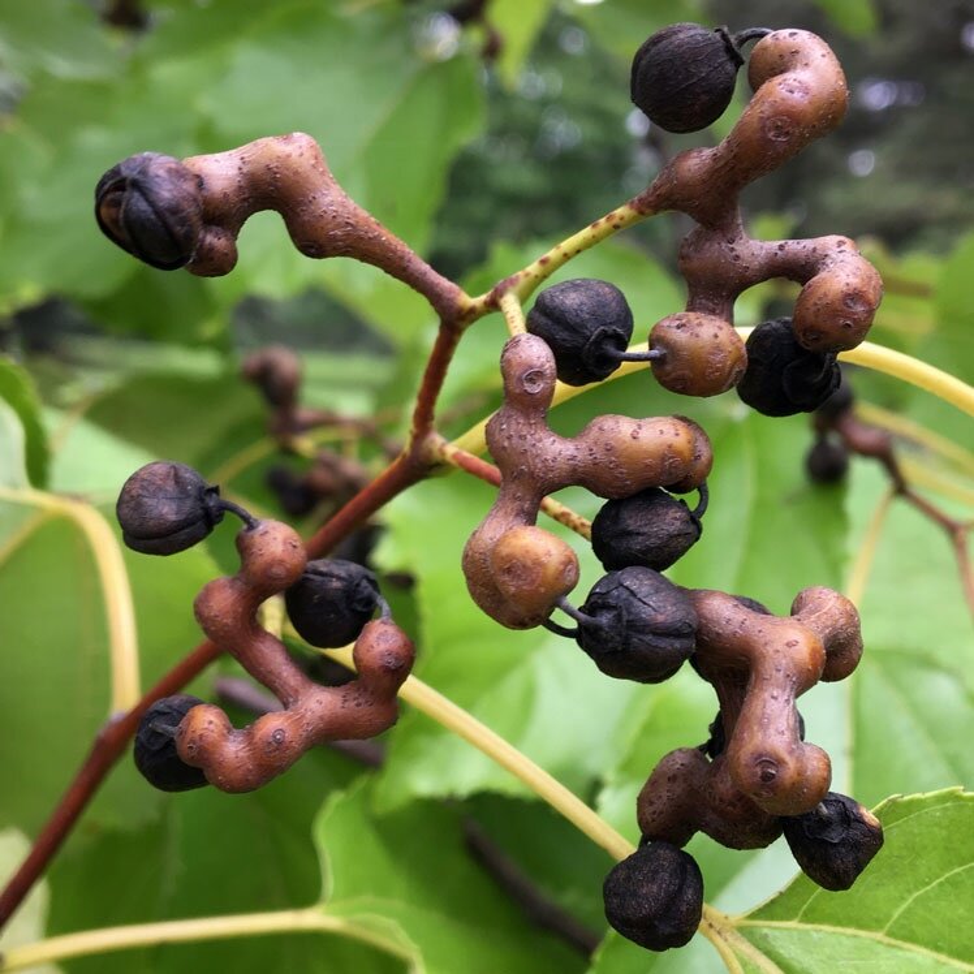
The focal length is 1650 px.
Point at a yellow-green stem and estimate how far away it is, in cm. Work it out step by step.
Location: (559, 257)
Opposite edges: (464, 317), (650, 210)
Apparent size = √((650 - 464)² + (317 - 210)²) = 215 px
True size ≈ 1.4 cm
Depth = focal length · true size / apparent size = 1650 · 1.4 / 215 = 10.7 cm
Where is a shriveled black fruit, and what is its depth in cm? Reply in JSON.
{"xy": [686, 74], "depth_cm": 10.7}
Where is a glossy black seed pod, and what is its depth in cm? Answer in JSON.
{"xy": [637, 625], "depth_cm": 9.7}
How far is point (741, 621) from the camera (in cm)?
9.8
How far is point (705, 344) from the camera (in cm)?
10.3
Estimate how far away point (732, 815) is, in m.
0.100
